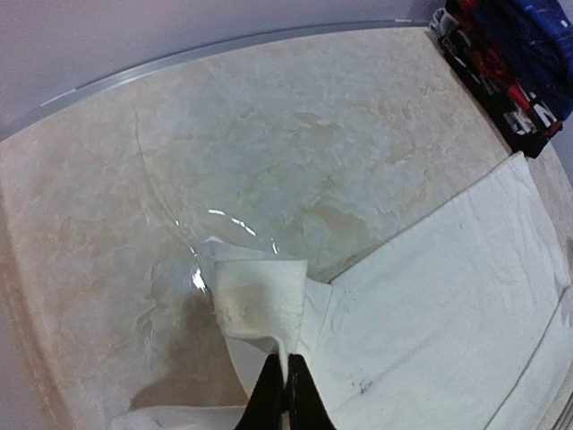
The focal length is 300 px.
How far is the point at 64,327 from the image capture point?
0.619 feet

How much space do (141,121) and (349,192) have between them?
20.8 cm

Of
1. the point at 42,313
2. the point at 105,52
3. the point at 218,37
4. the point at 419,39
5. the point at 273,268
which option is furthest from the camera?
the point at 419,39

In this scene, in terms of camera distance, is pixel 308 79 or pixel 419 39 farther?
pixel 419 39

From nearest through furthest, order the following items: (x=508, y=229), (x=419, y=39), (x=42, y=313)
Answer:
(x=42, y=313), (x=508, y=229), (x=419, y=39)

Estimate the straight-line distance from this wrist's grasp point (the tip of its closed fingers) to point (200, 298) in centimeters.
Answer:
15.0

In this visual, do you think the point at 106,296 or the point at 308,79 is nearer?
the point at 106,296

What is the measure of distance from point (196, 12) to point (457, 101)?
36.5 cm

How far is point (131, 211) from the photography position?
0.755 feet

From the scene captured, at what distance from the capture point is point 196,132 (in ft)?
0.867

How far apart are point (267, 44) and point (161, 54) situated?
12.0cm

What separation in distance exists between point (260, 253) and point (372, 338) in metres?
0.127

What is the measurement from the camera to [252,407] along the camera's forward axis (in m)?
0.062

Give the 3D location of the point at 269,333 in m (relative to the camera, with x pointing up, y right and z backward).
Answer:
(-0.042, -0.005, -0.097)

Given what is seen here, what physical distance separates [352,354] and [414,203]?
0.541 feet

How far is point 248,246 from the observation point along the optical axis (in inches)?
9.73

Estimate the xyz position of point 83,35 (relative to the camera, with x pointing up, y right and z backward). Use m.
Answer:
(0.159, -0.183, -0.204)

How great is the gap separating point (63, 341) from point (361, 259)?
26.9 cm

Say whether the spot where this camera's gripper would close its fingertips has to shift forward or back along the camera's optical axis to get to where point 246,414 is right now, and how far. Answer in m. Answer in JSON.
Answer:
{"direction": "back", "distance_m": 0.033}

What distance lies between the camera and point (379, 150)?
1.015 ft

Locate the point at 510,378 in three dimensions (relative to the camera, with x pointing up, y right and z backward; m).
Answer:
(-0.214, 0.288, -0.272)

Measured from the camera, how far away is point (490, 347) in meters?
0.276

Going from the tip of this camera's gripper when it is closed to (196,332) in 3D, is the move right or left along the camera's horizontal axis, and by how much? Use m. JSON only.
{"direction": "left", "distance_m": 0.069}

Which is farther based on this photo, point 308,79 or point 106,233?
point 308,79

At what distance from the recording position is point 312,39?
13.25 inches

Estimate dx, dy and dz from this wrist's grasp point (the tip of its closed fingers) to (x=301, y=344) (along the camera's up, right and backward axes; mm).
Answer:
(-57, 14, -140)

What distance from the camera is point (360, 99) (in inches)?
12.75
